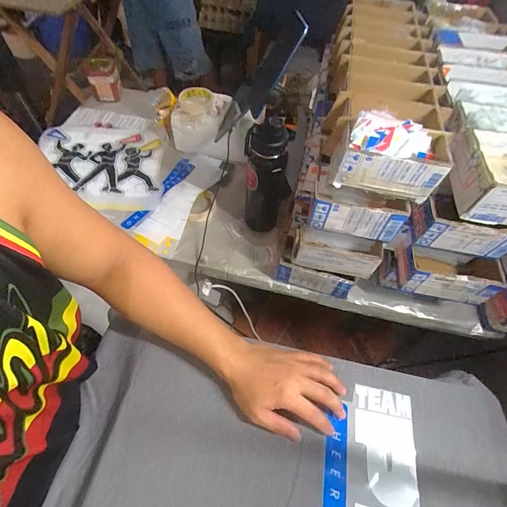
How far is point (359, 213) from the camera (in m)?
0.494
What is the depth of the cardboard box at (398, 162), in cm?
47.7
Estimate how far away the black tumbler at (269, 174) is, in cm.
62.8
